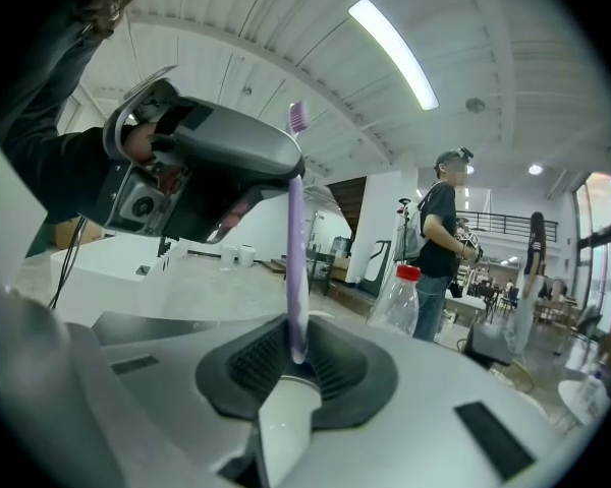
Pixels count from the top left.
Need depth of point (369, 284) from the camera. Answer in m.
2.776 metres

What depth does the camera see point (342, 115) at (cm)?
158.4 centimetres

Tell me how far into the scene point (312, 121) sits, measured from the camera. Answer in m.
2.033 metres

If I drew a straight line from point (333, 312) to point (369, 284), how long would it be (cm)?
92.1 centimetres

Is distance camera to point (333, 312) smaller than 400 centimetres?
Yes

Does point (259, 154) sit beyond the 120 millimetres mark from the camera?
No

